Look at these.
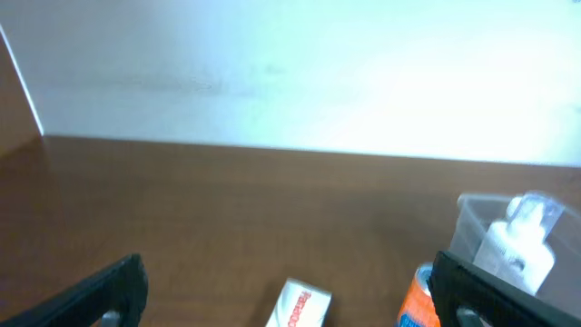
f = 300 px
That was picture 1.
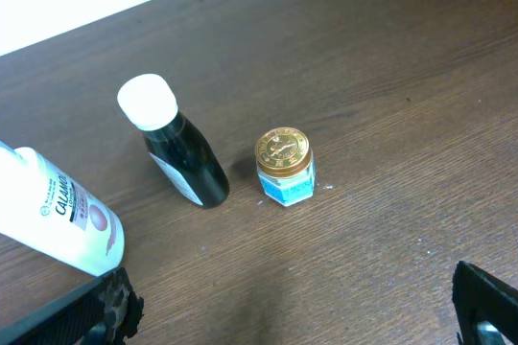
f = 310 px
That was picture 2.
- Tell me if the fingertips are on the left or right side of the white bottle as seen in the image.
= right
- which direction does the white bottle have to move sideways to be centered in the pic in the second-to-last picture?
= left
